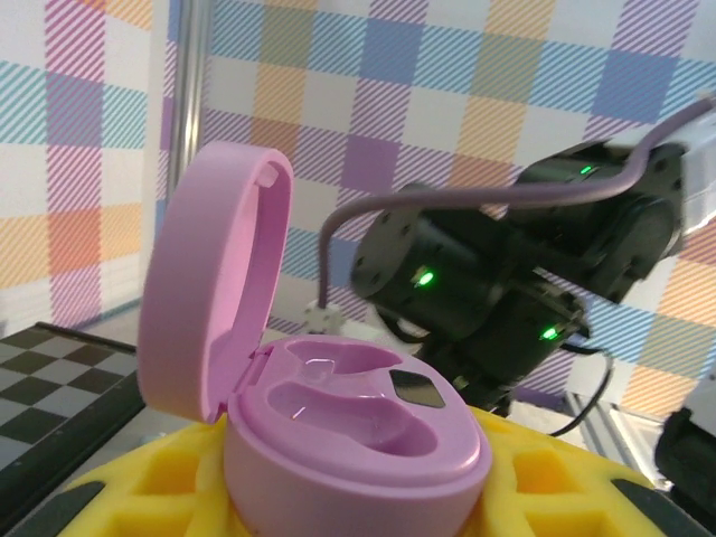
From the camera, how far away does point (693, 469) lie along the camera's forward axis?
1.215 ft

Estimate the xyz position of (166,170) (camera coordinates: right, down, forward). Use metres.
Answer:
(-0.332, -0.178, 0.783)

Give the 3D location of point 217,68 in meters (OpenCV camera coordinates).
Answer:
(-0.231, -0.347, 0.752)

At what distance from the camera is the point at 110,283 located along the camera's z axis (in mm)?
711

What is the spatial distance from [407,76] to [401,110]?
5.1cm

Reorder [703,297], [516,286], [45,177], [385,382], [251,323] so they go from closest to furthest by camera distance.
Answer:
[385,382]
[251,323]
[516,286]
[45,177]
[703,297]

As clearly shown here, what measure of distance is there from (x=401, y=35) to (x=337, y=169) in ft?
0.746

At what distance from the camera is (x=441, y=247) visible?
0.205 m

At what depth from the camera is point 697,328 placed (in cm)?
65.5

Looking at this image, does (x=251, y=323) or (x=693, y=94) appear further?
(x=693, y=94)

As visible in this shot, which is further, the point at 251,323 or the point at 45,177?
the point at 45,177

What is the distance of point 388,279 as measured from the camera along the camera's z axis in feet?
0.665

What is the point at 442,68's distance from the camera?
0.668m

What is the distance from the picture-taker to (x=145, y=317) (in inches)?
2.16

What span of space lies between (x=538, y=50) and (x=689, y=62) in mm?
196

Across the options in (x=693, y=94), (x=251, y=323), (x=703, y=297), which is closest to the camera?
(x=251, y=323)

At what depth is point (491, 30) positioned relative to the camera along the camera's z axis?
64.1 centimetres

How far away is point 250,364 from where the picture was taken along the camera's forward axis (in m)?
0.081

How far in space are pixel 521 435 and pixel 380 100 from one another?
69.4 centimetres

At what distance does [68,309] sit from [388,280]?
0.616 meters

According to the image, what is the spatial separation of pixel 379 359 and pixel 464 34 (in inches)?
27.10

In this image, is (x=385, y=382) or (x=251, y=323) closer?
(x=385, y=382)

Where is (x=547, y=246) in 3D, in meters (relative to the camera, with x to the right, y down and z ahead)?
(0.103, -0.012, 0.230)
